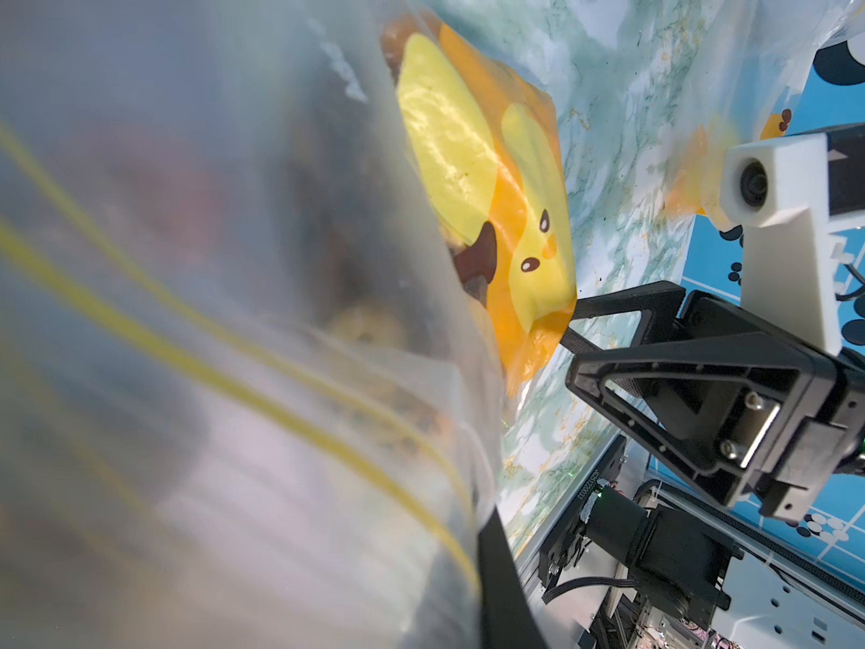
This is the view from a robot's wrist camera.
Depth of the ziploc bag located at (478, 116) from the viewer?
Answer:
About 104 millimetres
